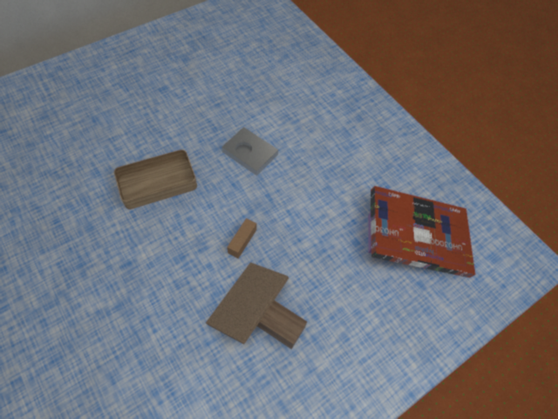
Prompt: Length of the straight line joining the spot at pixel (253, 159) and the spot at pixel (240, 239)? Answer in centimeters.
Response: 17 cm.

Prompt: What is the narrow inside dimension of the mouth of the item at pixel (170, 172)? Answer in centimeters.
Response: 7 cm.

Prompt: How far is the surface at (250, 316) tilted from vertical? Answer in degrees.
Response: 60 deg.

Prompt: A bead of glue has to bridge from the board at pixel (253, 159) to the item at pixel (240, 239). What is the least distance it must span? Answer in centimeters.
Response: 11 cm.

